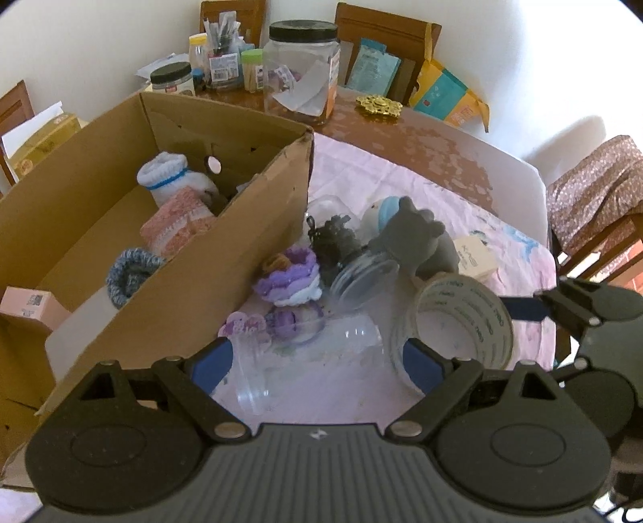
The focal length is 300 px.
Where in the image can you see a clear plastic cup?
(257, 370)

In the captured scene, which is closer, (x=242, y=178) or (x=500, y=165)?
(x=242, y=178)

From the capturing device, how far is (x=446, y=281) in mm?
199

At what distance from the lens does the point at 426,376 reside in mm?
106

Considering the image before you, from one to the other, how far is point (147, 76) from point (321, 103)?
3.109 feet

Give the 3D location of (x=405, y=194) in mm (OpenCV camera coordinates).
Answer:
(95, -83, 308)

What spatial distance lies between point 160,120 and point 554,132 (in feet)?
3.775

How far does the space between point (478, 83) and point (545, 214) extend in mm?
734

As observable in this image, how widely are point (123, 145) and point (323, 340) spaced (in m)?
0.284

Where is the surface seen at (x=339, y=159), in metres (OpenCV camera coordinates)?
(0.025, -0.131, 0.336)

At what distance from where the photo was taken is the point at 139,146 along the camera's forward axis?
0.891ft

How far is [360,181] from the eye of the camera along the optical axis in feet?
1.038

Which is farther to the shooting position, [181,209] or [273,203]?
[181,209]

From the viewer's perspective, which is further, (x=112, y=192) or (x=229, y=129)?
(x=112, y=192)

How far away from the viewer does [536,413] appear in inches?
2.11

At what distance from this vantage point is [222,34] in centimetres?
36.6

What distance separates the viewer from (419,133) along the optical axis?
399 mm

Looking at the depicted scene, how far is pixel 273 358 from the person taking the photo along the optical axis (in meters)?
0.205

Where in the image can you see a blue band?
(169, 177)
